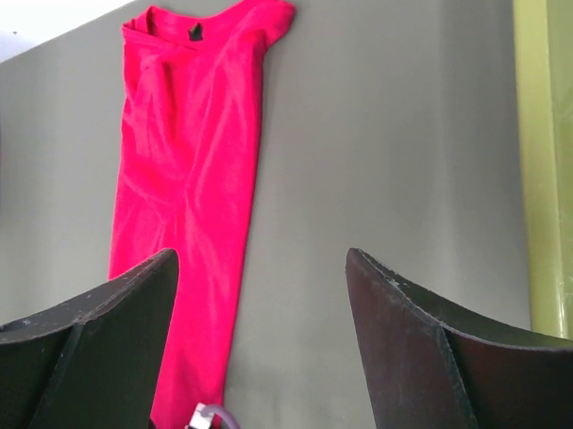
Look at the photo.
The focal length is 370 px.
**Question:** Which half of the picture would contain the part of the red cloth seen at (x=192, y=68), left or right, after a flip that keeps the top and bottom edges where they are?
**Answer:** right

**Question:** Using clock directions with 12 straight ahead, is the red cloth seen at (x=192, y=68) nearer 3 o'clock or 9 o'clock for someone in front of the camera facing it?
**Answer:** 3 o'clock

